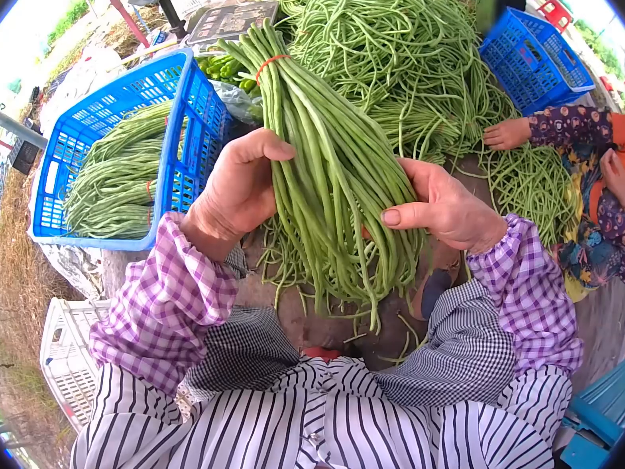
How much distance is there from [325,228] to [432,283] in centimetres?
43.6

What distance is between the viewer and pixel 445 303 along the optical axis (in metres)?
0.37

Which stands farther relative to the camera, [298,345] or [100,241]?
[298,345]

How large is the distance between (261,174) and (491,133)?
693mm

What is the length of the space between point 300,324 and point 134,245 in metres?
0.45

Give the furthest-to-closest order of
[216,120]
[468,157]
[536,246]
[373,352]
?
[468,157], [373,352], [216,120], [536,246]

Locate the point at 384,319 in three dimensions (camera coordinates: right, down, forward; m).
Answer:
(0.193, 0.227, 0.608)

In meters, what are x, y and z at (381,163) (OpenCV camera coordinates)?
(0.059, -0.061, 0.198)

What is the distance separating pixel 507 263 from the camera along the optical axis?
0.547 feet

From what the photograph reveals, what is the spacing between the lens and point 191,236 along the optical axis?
7.85 inches

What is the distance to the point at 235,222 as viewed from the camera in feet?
0.69

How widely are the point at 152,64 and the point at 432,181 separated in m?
0.58

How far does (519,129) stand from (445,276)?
479mm

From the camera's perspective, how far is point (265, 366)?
1.110 ft

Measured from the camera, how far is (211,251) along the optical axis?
8.24 inches

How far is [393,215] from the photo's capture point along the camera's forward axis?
0.20 meters

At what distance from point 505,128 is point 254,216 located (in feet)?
2.29

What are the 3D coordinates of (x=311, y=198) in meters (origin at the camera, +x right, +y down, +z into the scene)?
(-0.001, -0.032, 0.216)

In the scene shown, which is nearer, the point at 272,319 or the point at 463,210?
the point at 463,210

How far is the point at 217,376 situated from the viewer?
277 mm

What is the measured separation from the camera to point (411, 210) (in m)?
0.19

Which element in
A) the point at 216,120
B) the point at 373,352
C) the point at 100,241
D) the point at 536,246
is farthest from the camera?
the point at 373,352

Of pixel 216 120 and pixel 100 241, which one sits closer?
pixel 100 241
